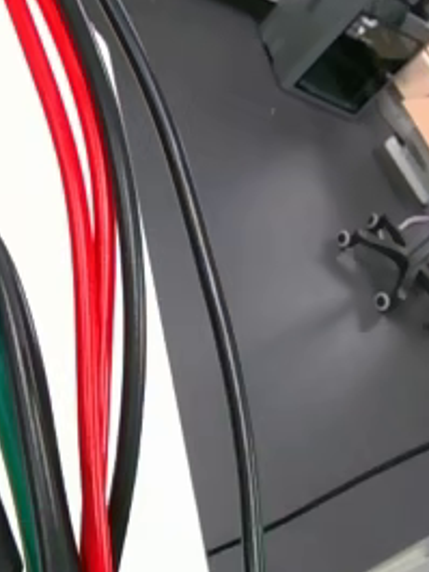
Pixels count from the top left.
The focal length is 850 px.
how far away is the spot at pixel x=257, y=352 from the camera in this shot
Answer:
Estimated at 2.15 metres.
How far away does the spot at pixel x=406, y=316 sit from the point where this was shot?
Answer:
The camera is 2.73 metres from the spot at pixel x=406, y=316.
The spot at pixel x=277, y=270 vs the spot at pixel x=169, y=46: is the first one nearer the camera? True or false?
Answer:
true
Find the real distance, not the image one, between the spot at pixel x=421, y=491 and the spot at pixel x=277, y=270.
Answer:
Close to 0.69 metres.
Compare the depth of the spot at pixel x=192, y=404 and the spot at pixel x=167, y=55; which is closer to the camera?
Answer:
The spot at pixel x=192, y=404 is nearer the lens.
